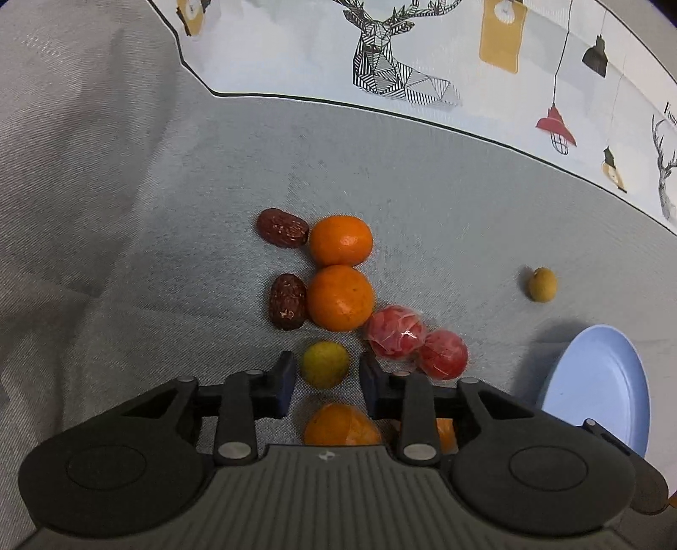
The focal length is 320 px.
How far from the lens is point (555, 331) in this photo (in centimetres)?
21.3

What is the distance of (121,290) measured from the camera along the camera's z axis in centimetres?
17.5

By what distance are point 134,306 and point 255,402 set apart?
0.130 metres

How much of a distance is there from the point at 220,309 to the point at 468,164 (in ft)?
0.811

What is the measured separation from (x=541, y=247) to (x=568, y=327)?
7.8 centimetres

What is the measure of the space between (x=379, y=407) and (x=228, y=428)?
52 millimetres

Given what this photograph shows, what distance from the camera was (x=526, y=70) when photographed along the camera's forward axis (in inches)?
10.84

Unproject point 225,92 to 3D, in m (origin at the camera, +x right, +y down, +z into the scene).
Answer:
(-0.098, -0.178, 0.244)

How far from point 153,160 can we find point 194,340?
0.143 metres

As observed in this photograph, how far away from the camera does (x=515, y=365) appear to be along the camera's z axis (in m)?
0.198

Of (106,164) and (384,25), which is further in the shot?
(384,25)

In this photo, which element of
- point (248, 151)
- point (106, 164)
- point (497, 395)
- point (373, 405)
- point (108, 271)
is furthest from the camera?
point (248, 151)

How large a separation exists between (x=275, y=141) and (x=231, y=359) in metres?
0.170

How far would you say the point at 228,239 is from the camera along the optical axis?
0.199 metres

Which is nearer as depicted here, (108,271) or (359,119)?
(108,271)

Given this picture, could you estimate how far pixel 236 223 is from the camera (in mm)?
204

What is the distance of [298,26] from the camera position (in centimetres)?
26.6

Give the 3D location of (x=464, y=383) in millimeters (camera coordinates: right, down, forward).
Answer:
(44, 33, 92)

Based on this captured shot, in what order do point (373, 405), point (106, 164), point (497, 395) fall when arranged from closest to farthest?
point (497, 395), point (373, 405), point (106, 164)

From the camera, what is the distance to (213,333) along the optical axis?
17.7cm

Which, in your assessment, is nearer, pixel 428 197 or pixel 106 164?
pixel 106 164

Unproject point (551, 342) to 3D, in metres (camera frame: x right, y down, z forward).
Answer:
(0.183, 0.049, 0.209)

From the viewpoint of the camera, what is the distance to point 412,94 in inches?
10.98
